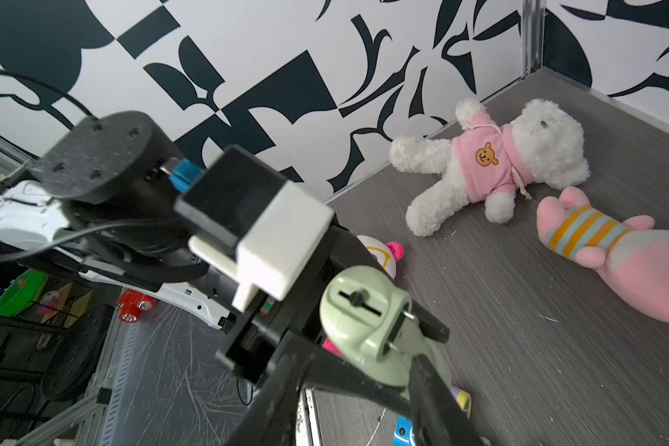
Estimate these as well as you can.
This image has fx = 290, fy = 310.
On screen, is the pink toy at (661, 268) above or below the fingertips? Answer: Above.
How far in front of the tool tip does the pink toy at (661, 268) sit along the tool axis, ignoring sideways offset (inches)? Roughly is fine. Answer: 7 inches.
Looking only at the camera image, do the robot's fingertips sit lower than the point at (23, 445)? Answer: No.
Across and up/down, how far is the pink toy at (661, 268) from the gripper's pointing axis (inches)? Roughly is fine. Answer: 13 inches to the right; 4 inches down.
